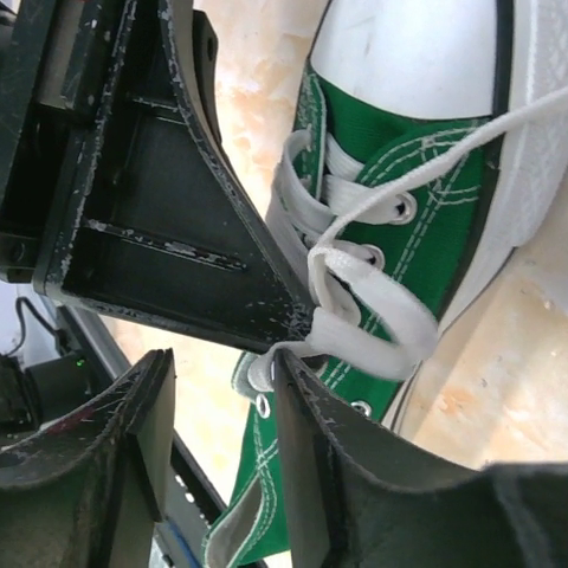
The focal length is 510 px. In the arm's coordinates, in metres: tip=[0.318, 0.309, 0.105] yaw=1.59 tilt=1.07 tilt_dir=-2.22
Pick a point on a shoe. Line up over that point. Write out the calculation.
Shoe: at (449, 88)
Where the gripper would land: (241, 352)
Offset right in the picture ≈ 0.033 m
Offset up in the picture ≈ 0.074 m
Picture right, in the arm's axes = (cos(yaw), sin(yaw)) = (cos(1.59), sin(1.59)) = (-0.019, 1.000)
Picture up, in the arm's axes = (-sin(yaw), cos(yaw)) = (-1.000, -0.019)
Move = offset right × picture right + offset up × picture up = 0.033 × (-0.019, 1.000) + 0.074 × (-1.000, -0.019) = (-0.075, 0.032) m
Goal = tip + move = (0.318, 0.309) + (-0.075, 0.032) = (0.243, 0.341) m
Distance to move = √((-0.075)² + 0.032²) = 0.082 m
Lined up already (within 0.02 m)? 0.082 ≥ 0.02, so no
